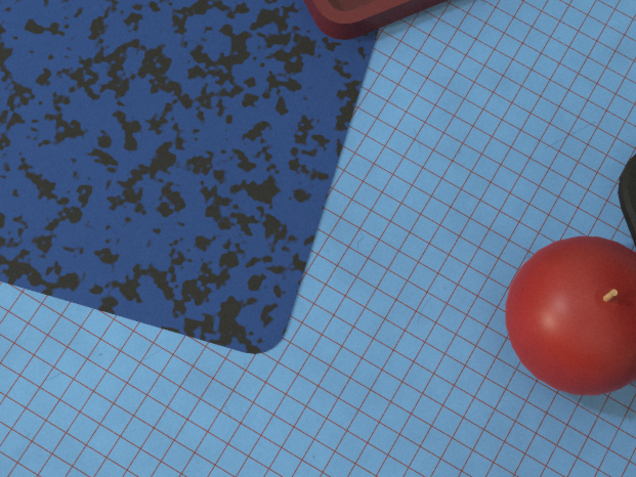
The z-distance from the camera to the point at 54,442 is 0.442 m.
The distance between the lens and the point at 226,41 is 0.496 m.
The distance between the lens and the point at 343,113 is 0.487 m.
